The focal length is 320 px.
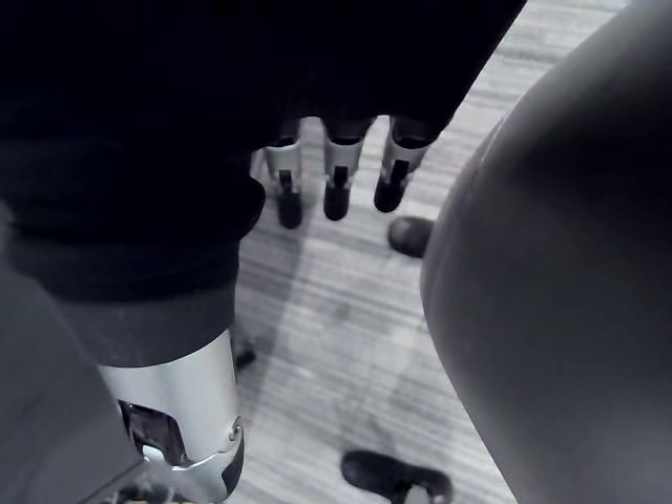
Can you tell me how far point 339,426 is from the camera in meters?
0.61

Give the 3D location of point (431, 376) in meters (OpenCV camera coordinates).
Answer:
(0.182, 0.197, 0.558)

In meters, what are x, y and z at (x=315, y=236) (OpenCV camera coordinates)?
(-0.023, -0.053, 0.621)

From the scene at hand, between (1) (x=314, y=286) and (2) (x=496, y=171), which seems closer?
(2) (x=496, y=171)

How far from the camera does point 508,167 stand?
0.437ft

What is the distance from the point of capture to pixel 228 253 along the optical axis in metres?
0.07

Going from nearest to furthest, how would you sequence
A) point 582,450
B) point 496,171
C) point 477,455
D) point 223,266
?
point 223,266, point 582,450, point 496,171, point 477,455

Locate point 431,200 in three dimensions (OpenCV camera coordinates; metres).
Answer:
(0.182, -0.112, 0.559)

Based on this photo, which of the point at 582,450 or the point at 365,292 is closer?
the point at 582,450

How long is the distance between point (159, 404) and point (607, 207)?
127 millimetres

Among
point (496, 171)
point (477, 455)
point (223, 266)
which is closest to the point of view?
point (223, 266)

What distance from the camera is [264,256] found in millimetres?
653

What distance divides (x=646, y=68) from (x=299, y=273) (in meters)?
0.57

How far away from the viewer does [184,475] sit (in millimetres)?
88

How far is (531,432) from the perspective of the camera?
120mm

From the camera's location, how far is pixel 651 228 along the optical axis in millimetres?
80

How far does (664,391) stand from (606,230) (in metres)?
0.04

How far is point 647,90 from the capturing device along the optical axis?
86 millimetres

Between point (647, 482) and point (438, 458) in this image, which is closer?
point (647, 482)

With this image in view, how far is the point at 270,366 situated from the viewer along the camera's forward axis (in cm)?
65.0

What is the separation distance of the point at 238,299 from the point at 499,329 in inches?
23.54

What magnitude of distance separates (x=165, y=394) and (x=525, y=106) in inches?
7.23

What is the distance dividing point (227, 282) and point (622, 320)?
0.11 metres
